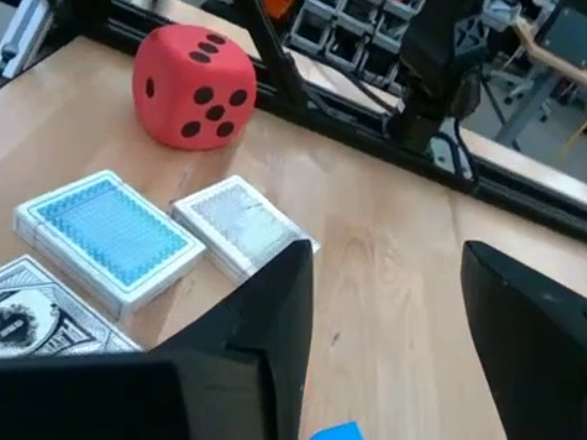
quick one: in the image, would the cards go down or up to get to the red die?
up
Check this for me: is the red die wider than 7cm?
Yes.
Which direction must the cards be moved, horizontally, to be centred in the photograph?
right
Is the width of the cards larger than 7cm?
Yes.
